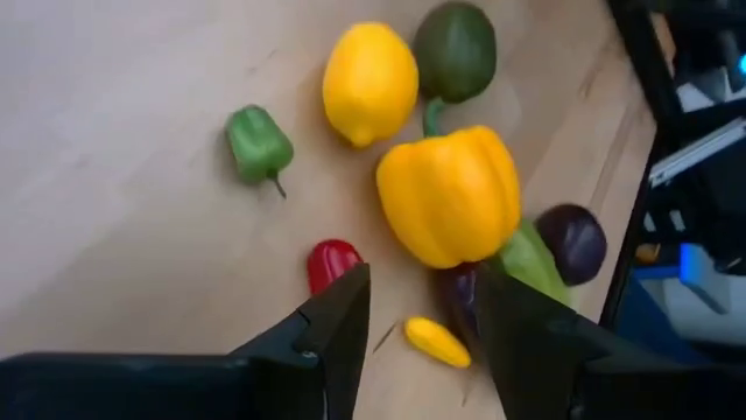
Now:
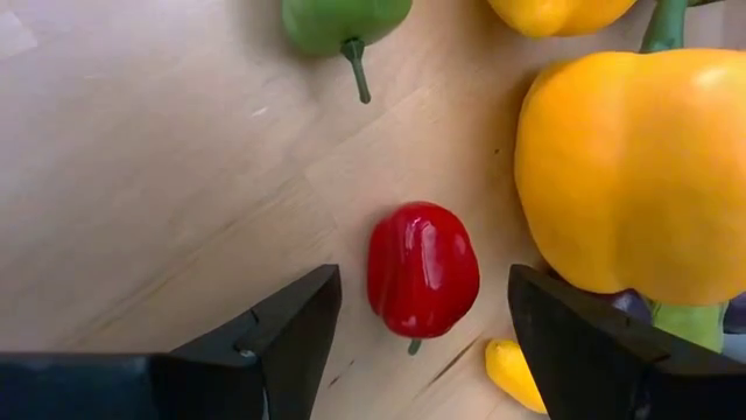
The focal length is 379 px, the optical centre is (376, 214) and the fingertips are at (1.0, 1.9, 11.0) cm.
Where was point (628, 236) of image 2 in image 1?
[436, 230]
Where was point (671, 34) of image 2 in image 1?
[432, 130]
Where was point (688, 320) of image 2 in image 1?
[508, 264]
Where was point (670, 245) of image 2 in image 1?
[446, 228]
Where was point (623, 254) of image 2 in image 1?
[439, 240]
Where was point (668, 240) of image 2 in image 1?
[444, 226]
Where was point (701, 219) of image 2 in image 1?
[452, 212]
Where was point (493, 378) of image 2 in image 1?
[416, 344]
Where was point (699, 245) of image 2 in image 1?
[457, 224]
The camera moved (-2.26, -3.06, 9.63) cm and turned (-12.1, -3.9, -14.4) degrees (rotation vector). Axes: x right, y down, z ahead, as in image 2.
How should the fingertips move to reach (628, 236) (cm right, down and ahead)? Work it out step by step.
In image 1: (436, 230)
Lens distortion: small
With the camera's turn undone = (436, 230) rotated by (12.1, 3.9, 14.4) degrees = (467, 168)
Disparity in x = 467 - 628 = -161 px
Pixels from centre = 467 - 376 = 91 px
Depth = (focal length * move right - pixels from centre * move ahead) / disparity = (379 * (-2.26) - 91 * 9.63) / (-161) = (-856.54 - 876.33) / (-161) = -1732.87 / (-161) = 10.8 cm
Right of the camera = (x - centre x) * depth / focal length = (628 - 376) * 10.8 / 379 = 7.2 cm
Down from the camera = (y - centre y) * depth / focal length = (236 - 214) * 10.8 / 379 = 0.6 cm
From the fingertips = (right, down, depth) - fingertips = (7.2, 0.6, 10.8) - (1.0, 1.9, 11.0) = (6.2, -1.3, -0.2) cm
Between the fingers? no
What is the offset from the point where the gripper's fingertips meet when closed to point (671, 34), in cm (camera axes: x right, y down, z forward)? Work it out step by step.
In image 1: (432, 130)
Lens distortion: small
With the camera's turn undone = (432, 130) rotated by (12.1, 3.9, 14.4) degrees = (495, 61)
Disparity in x = 495 - 671 = -176 px
Pixels from centre = 495 - 376 = 119 px
Depth = (focal length * move right - pixels from centre * move ahead) / disparity = (379 * (-2.26) - 119 * 9.63) / (-176) = (-856.54 - 1145.97) / (-176) = -2002.51 / (-176) = 11.4 cm
Right of the camera: about 9.0 cm
Down from the camera: about -5.5 cm
From the fingertips = (right, down, depth) - fingertips = (9.0, -5.5, 11.4) - (1.0, 1.9, 11.0) = (8.0, -7.4, 0.4) cm
Between the fingers? no
